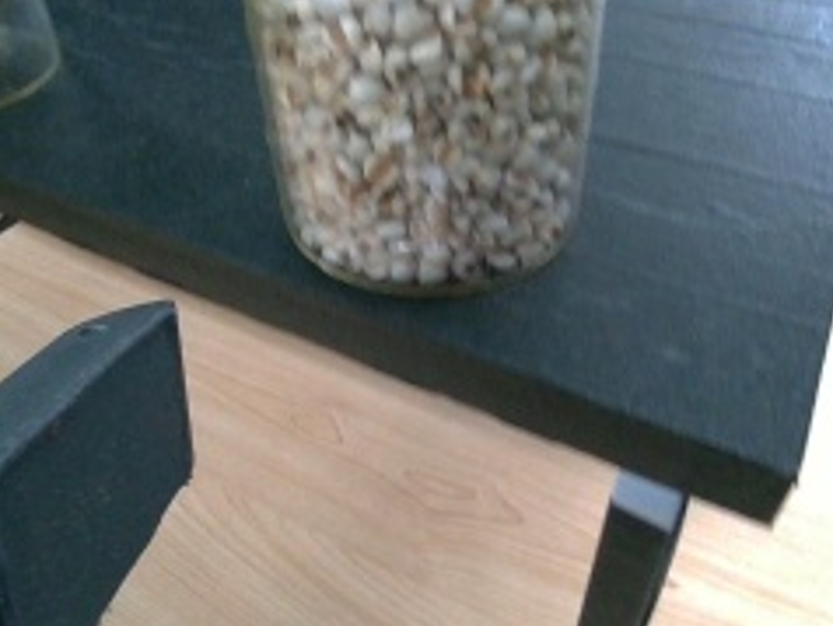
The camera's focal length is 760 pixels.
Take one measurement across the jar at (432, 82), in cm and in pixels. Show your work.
True size ≈ 5.9 cm
Edge pixels: (260, 82), (593, 82)
Size in pixels = 593 - 260 = 333 px
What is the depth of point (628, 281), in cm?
15.0
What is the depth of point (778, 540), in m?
0.347
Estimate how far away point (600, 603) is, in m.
0.159
